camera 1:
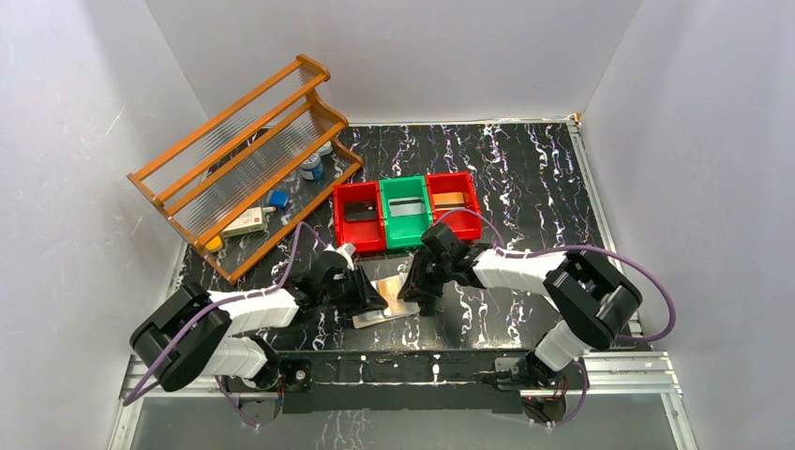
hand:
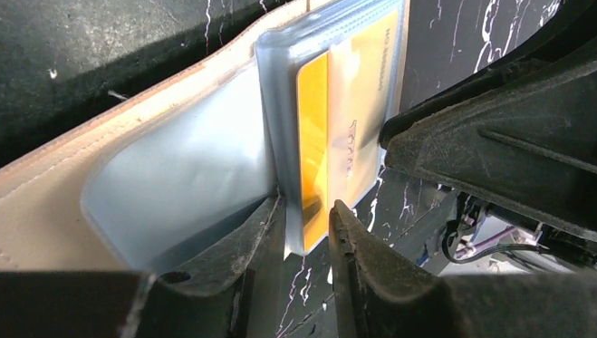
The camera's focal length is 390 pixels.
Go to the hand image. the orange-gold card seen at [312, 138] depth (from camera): 13.3 cm
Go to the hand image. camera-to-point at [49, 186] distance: 8.9 cm
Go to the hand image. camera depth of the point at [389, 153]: 14.8 cm
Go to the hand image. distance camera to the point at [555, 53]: 15.2 cm
